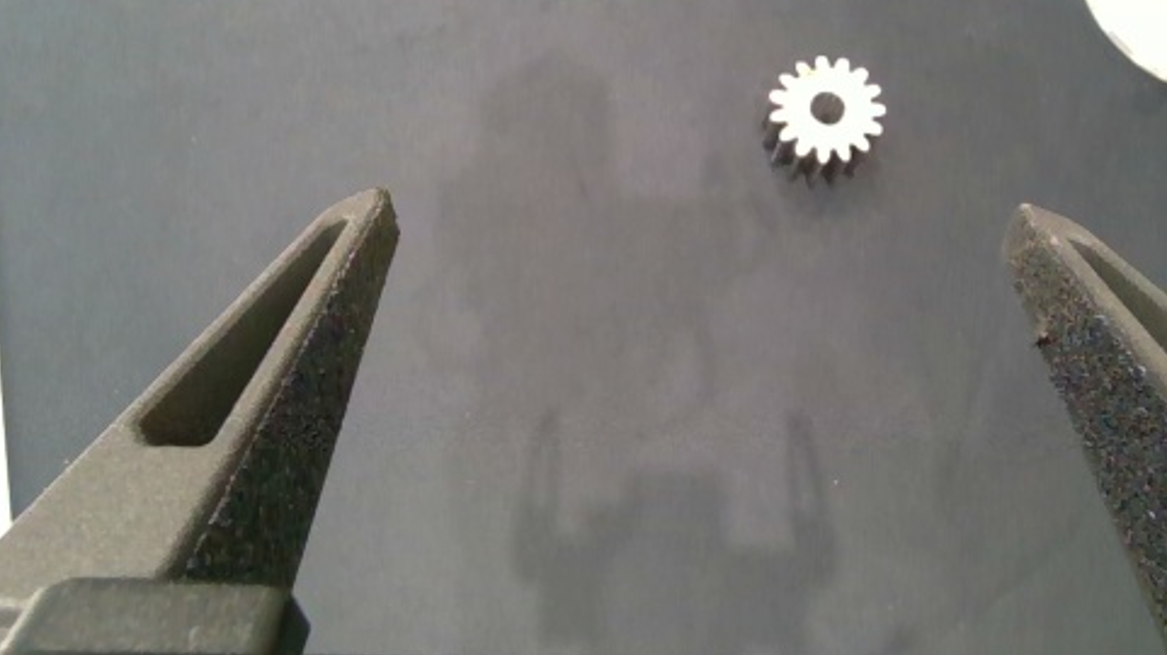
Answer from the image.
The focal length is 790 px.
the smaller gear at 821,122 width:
48 mm
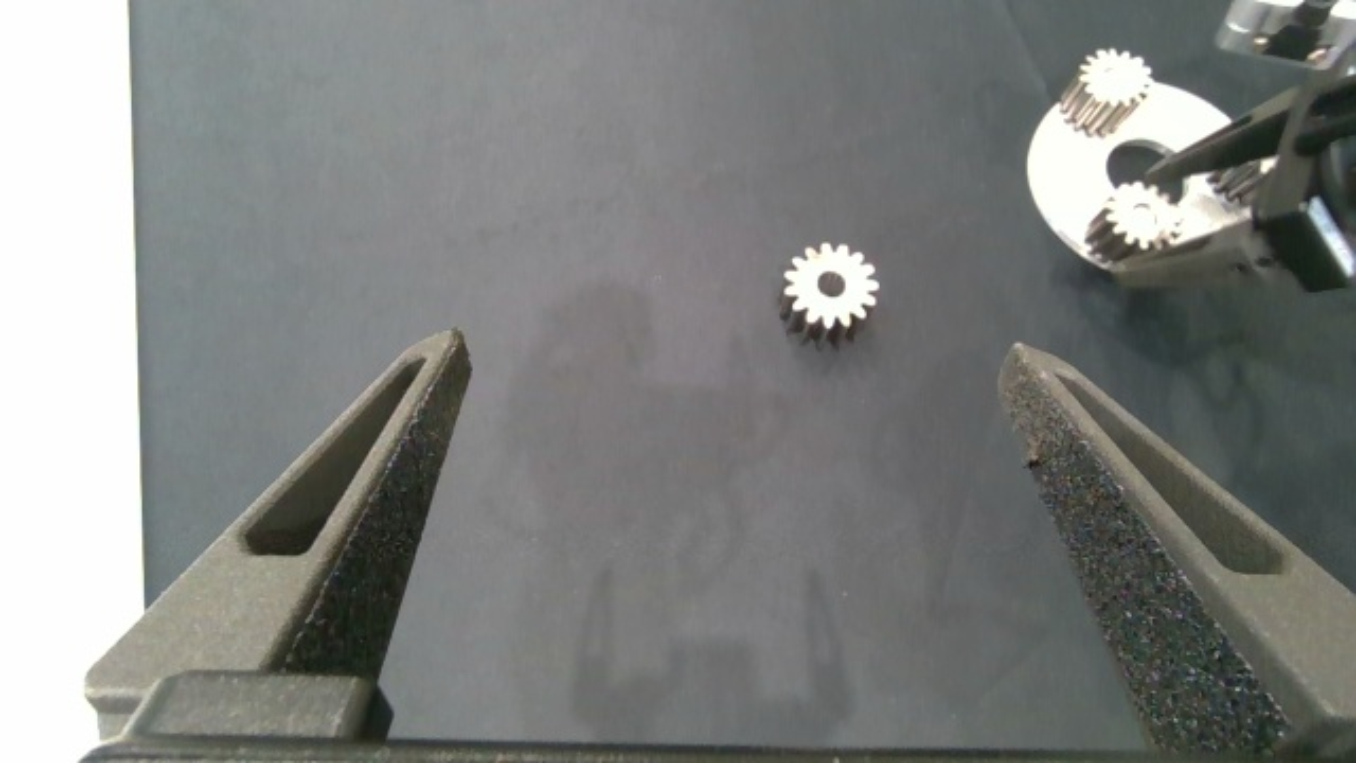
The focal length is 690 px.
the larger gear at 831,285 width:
48 mm
